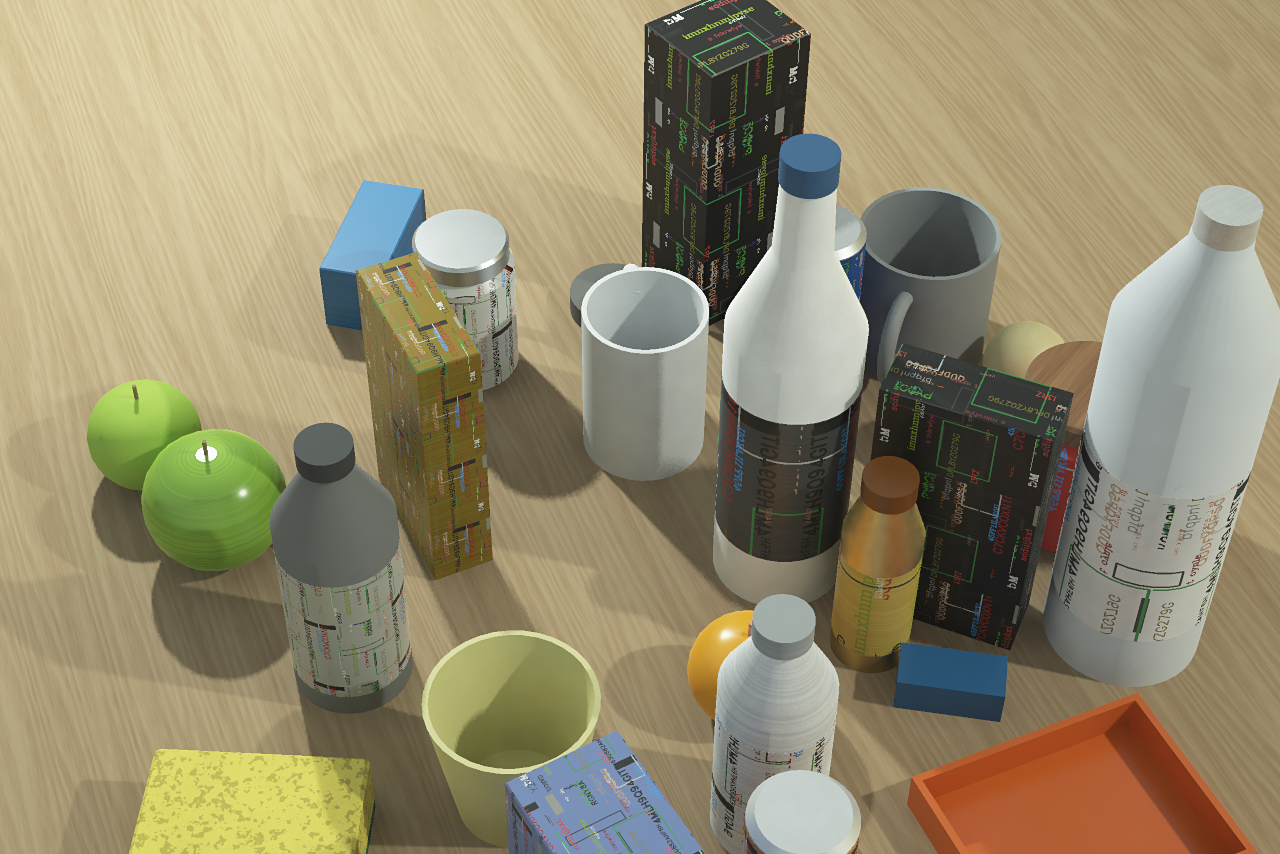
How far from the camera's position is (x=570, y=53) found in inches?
63.87

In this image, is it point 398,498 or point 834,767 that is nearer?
point 834,767

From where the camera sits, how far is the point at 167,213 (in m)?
1.489

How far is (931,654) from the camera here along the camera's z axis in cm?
119.7

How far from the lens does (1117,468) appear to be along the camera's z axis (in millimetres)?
1106

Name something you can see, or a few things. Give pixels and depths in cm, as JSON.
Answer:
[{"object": "bottle", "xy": [770, 711], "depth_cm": 104.2}]

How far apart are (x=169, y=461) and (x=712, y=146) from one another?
0.370 metres

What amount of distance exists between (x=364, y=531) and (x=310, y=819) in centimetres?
14.8

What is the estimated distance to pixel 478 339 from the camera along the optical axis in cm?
133.1

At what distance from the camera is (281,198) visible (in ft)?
4.926

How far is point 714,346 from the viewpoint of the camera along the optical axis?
1.401 meters

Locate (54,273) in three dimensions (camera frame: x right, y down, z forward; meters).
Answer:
(-0.389, -0.102, 1.445)

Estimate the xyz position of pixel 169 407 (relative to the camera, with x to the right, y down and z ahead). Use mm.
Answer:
(-277, -11, 1277)

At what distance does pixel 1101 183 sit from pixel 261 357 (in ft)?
1.947

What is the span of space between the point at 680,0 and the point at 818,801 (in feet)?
2.764

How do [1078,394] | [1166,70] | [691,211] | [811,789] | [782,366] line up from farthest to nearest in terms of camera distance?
[1166,70]
[691,211]
[1078,394]
[782,366]
[811,789]

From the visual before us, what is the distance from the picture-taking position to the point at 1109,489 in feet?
3.672

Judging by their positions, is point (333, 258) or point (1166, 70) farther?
point (1166, 70)
